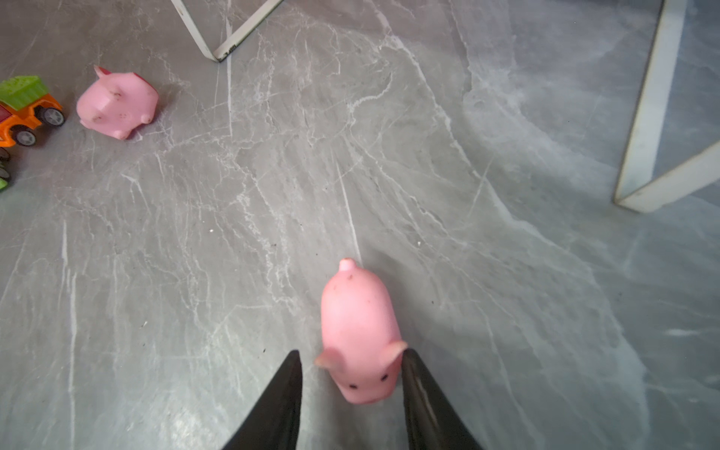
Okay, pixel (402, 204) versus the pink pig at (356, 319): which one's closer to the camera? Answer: pink pig at (356, 319)
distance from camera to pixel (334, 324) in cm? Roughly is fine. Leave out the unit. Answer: 9
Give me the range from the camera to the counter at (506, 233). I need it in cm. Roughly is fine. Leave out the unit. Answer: 12
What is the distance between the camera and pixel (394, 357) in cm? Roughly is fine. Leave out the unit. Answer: 9
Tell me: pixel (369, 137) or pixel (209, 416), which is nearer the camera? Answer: pixel (209, 416)
